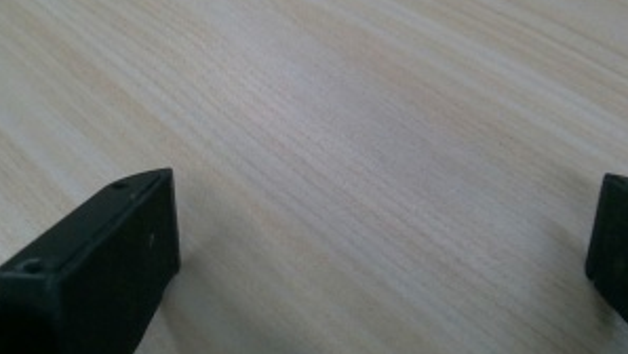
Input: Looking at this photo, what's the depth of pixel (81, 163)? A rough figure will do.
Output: approximately 11 cm
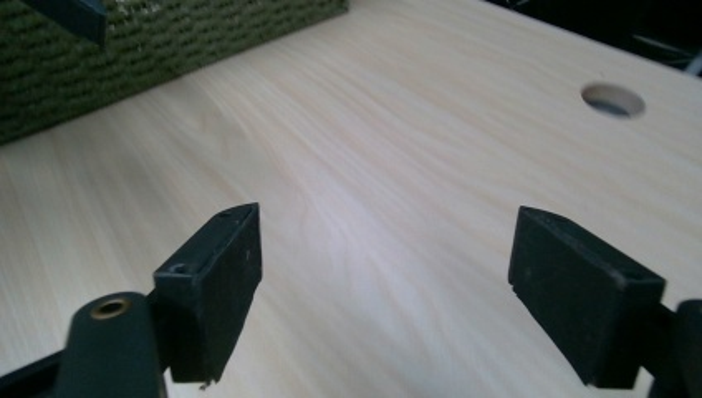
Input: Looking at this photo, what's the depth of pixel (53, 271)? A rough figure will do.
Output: approximately 22 cm
